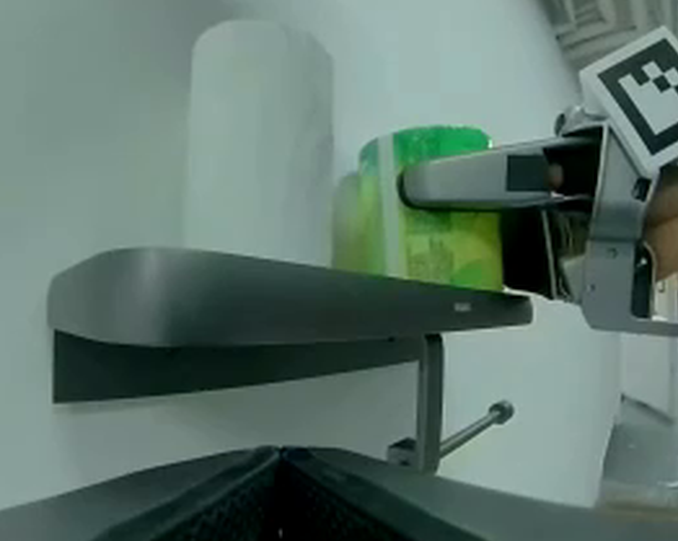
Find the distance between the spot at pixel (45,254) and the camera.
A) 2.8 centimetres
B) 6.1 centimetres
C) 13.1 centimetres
C) 13.1 centimetres
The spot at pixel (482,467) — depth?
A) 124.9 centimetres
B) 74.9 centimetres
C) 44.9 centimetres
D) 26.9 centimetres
C) 44.9 centimetres
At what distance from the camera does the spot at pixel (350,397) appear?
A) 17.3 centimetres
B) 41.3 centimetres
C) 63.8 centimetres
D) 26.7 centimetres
D) 26.7 centimetres
